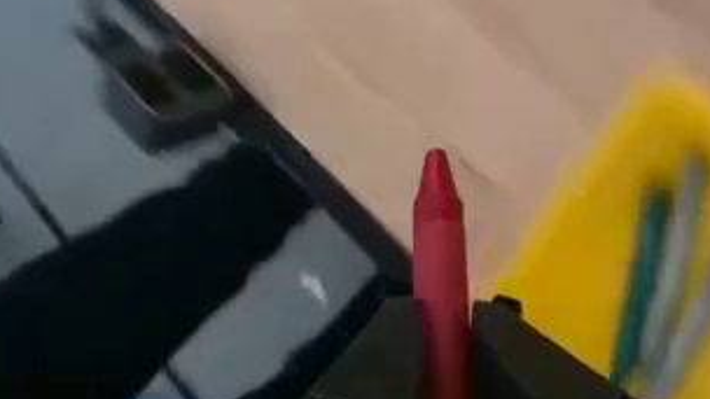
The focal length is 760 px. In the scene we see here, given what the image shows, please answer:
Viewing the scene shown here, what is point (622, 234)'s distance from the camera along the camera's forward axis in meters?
0.260

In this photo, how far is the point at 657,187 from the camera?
244 mm

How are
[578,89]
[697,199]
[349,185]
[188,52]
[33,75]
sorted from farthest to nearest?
[33,75] → [188,52] → [349,185] → [578,89] → [697,199]

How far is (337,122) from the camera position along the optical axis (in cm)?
33.8

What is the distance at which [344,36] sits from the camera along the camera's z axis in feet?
1.046

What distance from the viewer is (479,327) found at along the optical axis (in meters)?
0.096

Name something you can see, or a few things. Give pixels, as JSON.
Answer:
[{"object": "red crayon", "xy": [435, 358]}]

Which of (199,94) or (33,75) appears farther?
(33,75)

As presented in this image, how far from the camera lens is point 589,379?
79 millimetres

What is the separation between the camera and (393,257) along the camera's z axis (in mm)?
341

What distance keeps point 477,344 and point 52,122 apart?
7.588 feet

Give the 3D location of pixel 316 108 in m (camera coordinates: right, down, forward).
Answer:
(-0.017, -0.041, 0.344)

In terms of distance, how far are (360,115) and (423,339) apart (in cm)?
24.0

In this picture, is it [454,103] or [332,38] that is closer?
[454,103]

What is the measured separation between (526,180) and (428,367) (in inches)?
7.65

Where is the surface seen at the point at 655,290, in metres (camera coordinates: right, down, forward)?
(0.103, 0.031, 0.255)

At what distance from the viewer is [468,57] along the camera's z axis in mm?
282

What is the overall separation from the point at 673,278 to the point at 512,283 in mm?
58
